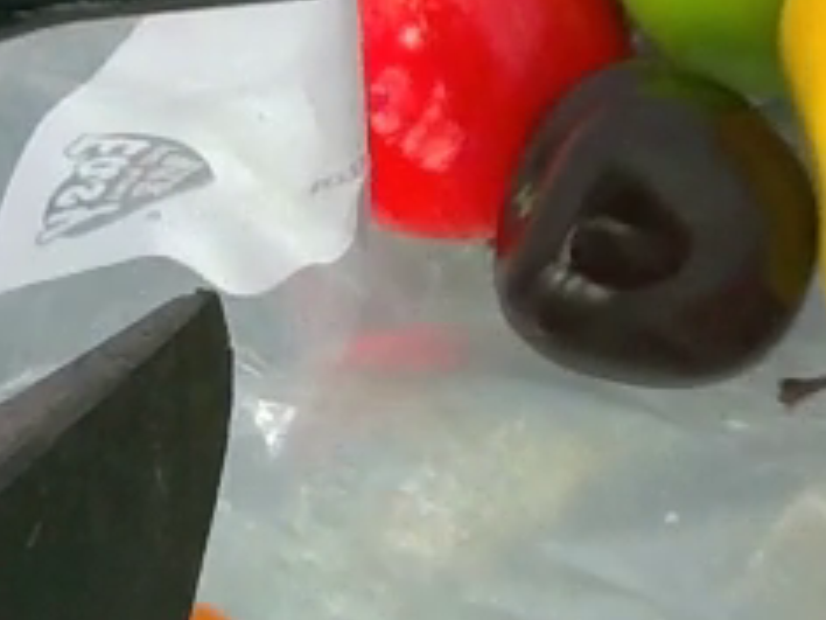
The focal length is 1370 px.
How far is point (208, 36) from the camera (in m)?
0.161
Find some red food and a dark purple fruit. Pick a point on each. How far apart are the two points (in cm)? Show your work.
Red food: pixel (491, 12), depth ≈ 28.0 cm
Dark purple fruit: pixel (663, 225), depth ≈ 24.6 cm
Gap in the image plane ≈ 5.3 cm
Depth gap = 28.0 - 24.6 = 3.4 cm
Distance = √(gap in the image plane² + depth gap²) = √(5.3² + 3.4²) = 6.3 cm
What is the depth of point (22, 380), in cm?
39.0
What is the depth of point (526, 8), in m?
0.282
